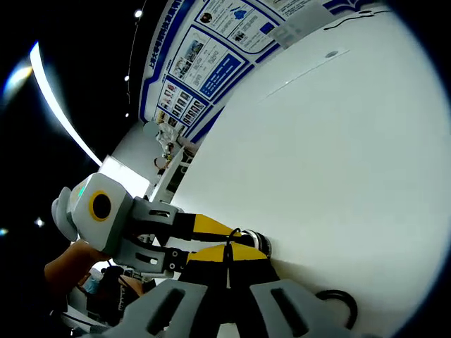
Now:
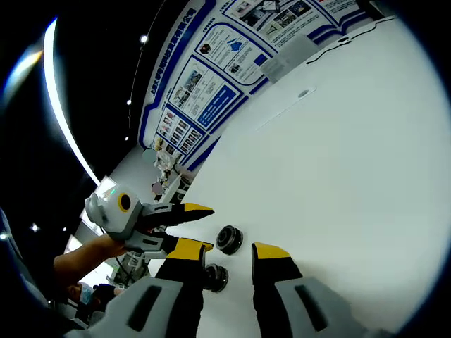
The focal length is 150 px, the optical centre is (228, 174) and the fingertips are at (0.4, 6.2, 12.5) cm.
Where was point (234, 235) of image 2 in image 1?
[260, 241]
